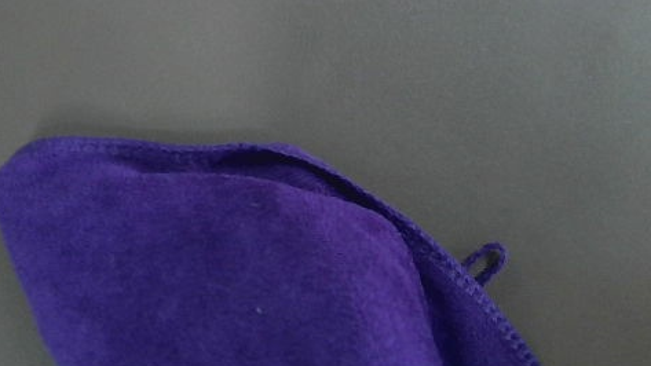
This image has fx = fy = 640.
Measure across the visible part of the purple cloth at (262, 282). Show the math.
True size ≈ 13.7 cm
Opposite edges: (22, 282), (476, 282)
Size in the image = 476 − 22 = 454 px
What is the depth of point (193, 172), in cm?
20.5
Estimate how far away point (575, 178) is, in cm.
22.6
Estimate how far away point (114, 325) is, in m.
0.17
